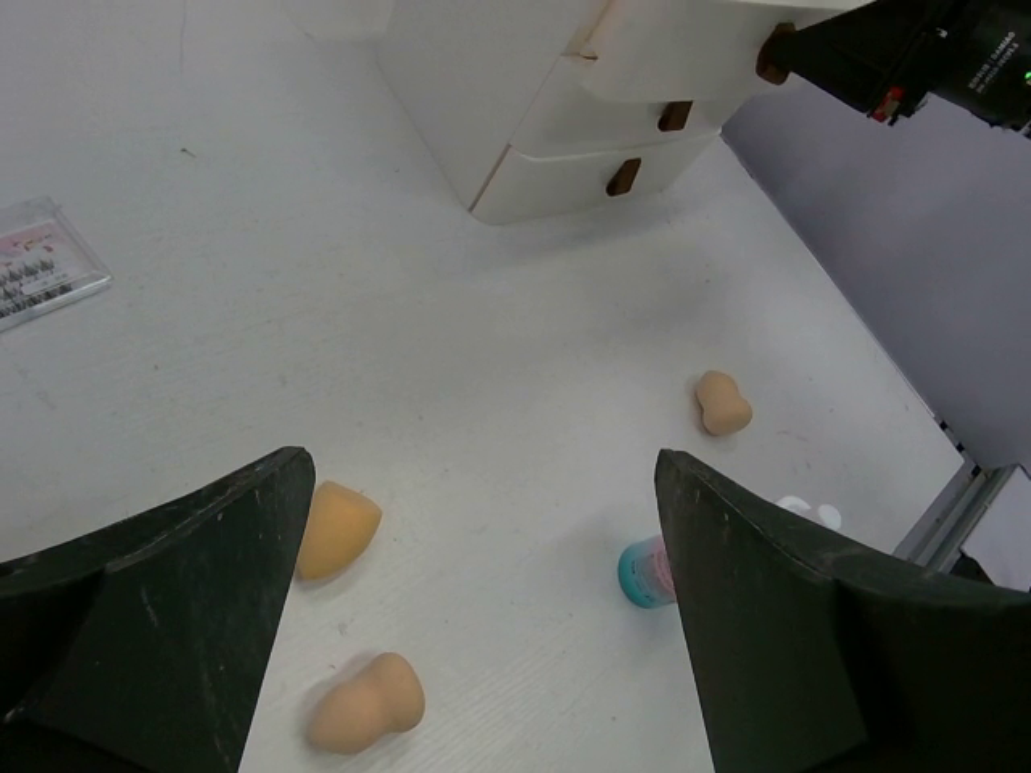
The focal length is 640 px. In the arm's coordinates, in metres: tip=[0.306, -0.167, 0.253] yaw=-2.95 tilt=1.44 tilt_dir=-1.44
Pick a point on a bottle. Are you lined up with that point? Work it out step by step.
Bottle: pixel (646, 578)
Where the gripper would land, going straight down: (304, 633)
Offset right in the image ≈ 0.203 m
Offset up in the image ≈ 0.045 m
Image right, in the arm's axes = (cos(yaw), sin(yaw)) = (cos(-2.95), sin(-2.95)) = (-0.982, -0.190)
Image up, in the arm's axes = (-sin(yaw), cos(yaw)) = (0.190, -0.982)
Move = offset right × image right + offset up × image up = 0.203 × (-0.982, -0.190) + 0.045 × (0.190, -0.982) = (-0.191, -0.083) m
Goal = tip + move = (0.306, -0.167) + (-0.191, -0.083) = (0.115, -0.250) m
Distance to move = √((-0.191)² + (-0.083)²) = 0.208 m
Lined up (within 0.02 m)? 0.208 ≥ 0.02, so no
